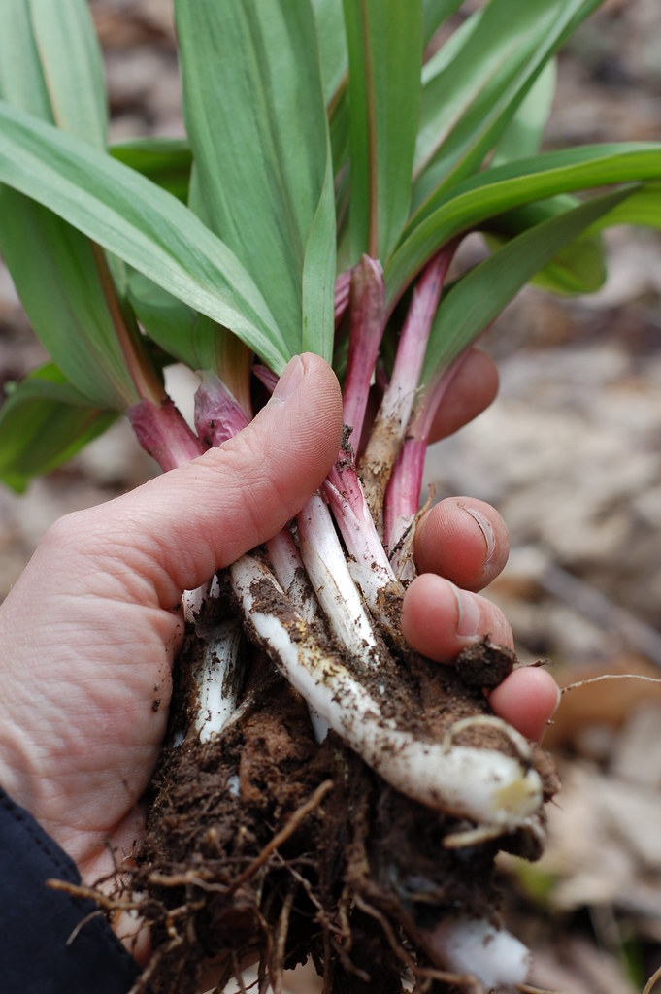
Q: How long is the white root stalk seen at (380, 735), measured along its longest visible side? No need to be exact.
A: 4 inches
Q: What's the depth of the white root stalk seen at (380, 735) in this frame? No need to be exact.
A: 11 inches
